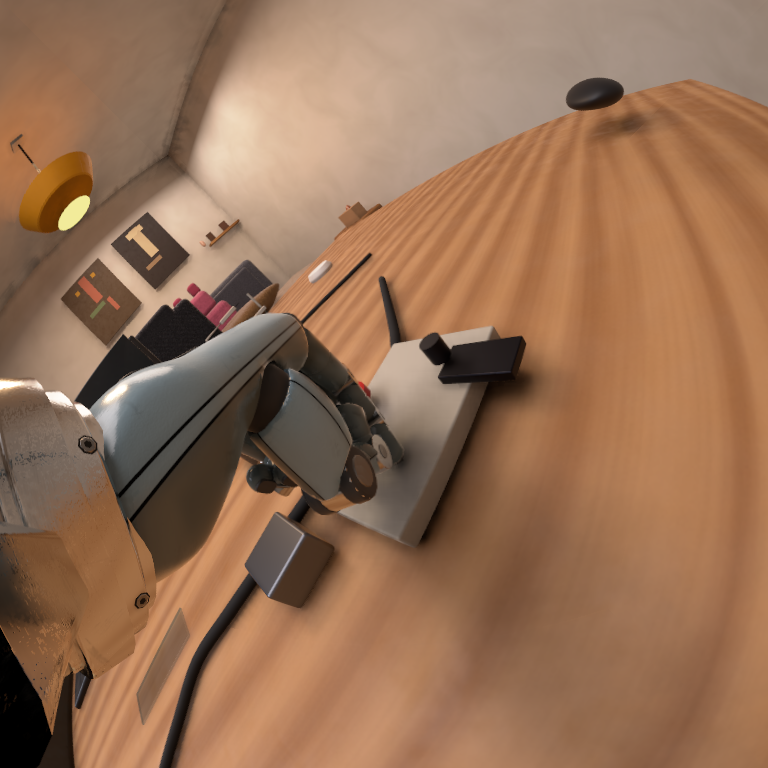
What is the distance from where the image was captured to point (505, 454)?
180 millimetres

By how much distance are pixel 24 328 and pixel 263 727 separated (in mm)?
4113

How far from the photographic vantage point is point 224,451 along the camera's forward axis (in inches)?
2.70

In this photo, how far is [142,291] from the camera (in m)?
2.848

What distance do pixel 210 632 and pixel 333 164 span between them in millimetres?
2990

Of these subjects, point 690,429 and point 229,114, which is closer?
point 690,429

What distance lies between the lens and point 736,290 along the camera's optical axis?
0.116m

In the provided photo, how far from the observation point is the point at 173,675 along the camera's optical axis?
206 mm

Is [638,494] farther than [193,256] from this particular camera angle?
No

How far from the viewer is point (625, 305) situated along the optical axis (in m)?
0.180

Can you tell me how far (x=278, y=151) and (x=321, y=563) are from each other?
3.283 meters

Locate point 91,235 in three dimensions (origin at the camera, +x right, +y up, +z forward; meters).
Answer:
(-3.224, 1.637, 2.378)

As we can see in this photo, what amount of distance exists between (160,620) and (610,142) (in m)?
0.995

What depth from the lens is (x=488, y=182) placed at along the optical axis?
1.902 feet

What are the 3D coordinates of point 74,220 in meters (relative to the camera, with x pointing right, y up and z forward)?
(-1.894, 1.001, 1.213)

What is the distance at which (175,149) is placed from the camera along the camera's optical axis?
2.746 m

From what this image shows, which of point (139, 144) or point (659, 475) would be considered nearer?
point (659, 475)

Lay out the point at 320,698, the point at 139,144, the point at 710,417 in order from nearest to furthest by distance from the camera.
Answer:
1. the point at 710,417
2. the point at 320,698
3. the point at 139,144

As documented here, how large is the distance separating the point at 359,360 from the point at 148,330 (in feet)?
5.093

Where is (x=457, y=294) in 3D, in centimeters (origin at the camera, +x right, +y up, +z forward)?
(7.9, 9.7, 34.3)

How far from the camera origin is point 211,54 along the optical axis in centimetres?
157.7

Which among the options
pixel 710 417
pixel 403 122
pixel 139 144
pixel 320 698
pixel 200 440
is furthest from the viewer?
pixel 139 144

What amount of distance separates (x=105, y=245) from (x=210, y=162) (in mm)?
1499
